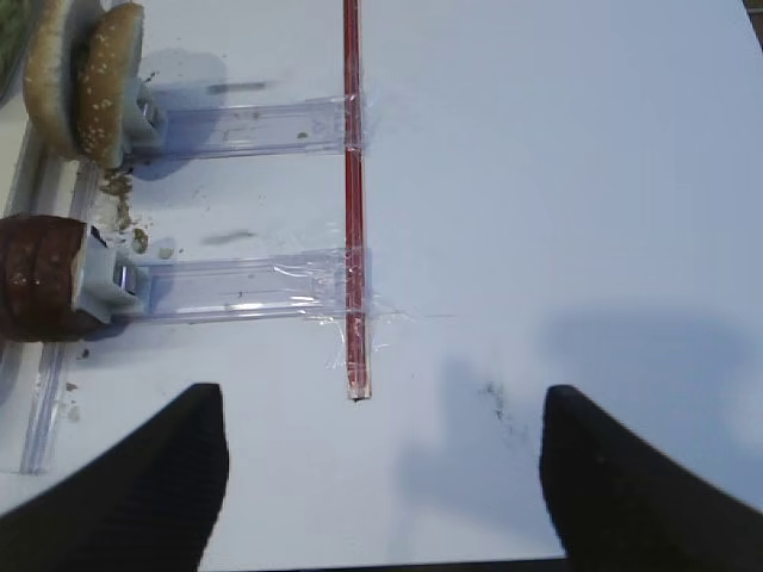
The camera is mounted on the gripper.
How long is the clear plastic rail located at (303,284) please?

11.1cm

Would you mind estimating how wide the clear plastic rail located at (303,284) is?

3.5cm

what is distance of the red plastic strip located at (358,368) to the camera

30.8cm

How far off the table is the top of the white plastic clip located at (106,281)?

5.3cm

